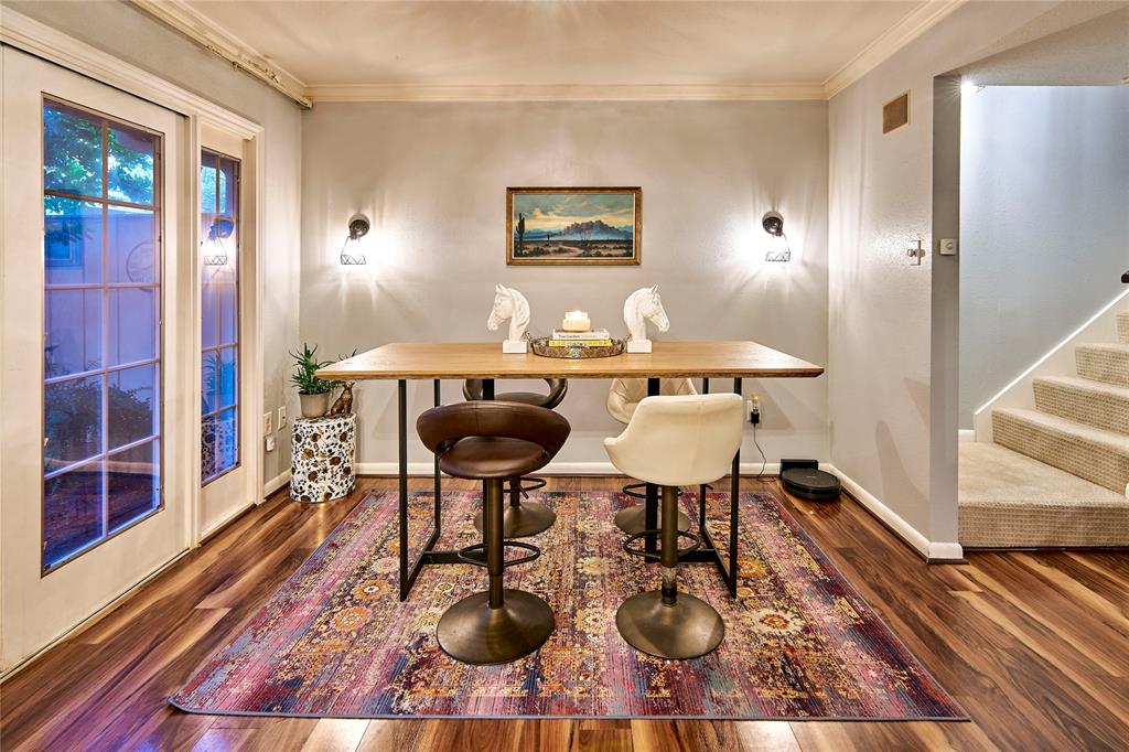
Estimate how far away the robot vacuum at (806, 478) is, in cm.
360.9
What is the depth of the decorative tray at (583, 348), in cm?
235.4
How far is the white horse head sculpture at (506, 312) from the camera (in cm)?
248.6
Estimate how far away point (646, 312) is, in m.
2.479
